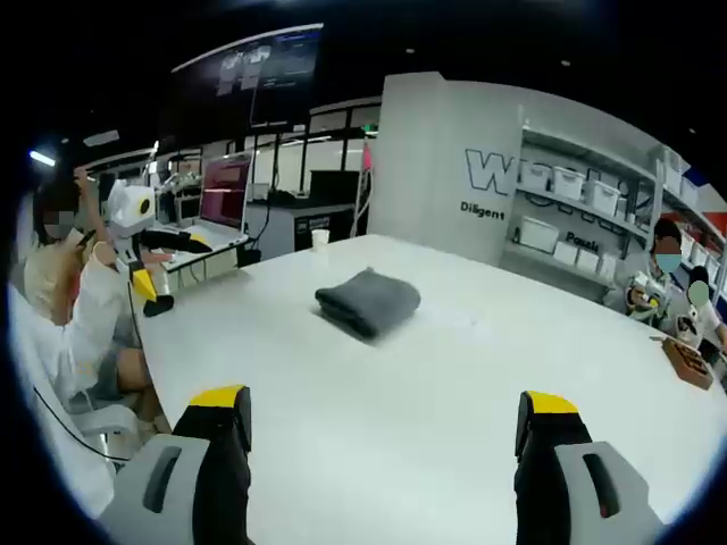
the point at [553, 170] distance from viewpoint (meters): 1.475
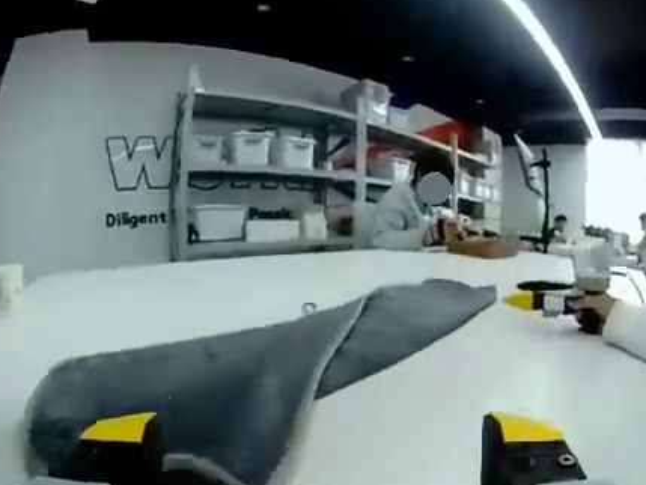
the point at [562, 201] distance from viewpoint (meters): 4.724
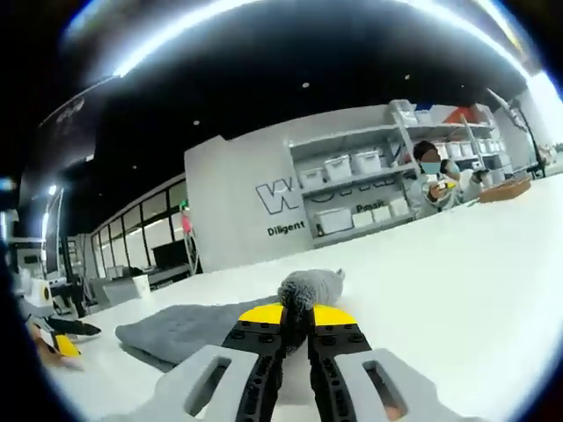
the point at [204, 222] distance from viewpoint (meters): 2.561
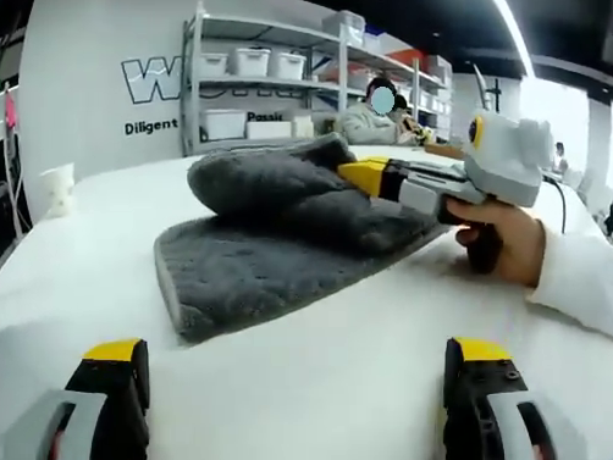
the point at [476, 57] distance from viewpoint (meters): 3.598
